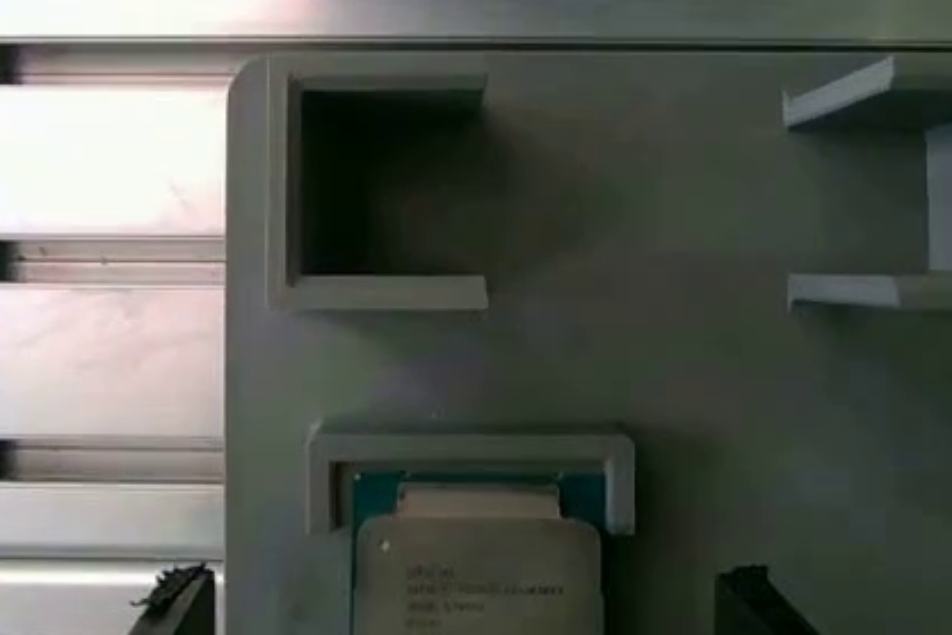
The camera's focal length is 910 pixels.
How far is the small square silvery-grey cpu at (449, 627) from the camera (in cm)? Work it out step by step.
Actual size: about 4.3 cm
Opposite edges: (354, 626), (600, 631)
Apparent size = sqrt((600 - 354)^2 + (631 - 626)^2) = 246 px
Distance from the camera = focal length * actual size / apparent size = 910 * 4.3 / 246 = 15.9 cm
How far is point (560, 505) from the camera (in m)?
0.160
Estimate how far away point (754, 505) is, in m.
0.172
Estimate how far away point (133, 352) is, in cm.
18.1
